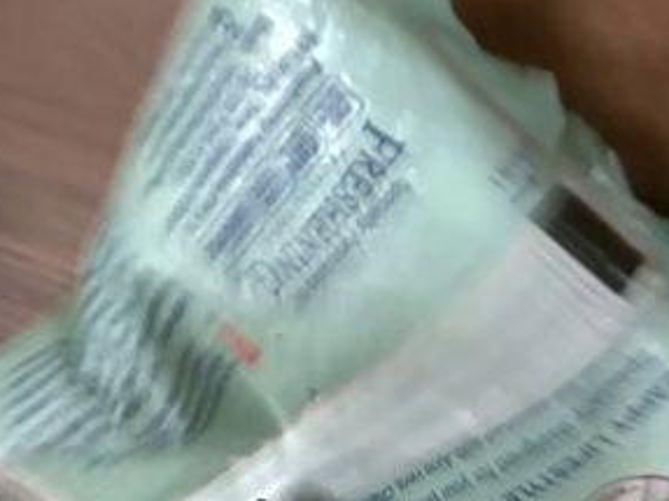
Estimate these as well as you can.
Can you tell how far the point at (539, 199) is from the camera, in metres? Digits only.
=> 0.079
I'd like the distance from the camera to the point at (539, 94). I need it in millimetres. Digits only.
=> 92
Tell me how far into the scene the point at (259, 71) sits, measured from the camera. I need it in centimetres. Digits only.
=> 9.3
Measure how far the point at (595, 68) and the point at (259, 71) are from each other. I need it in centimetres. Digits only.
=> 4.0
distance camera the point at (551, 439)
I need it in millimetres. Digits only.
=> 84
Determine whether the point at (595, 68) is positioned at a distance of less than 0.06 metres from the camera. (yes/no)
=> No.
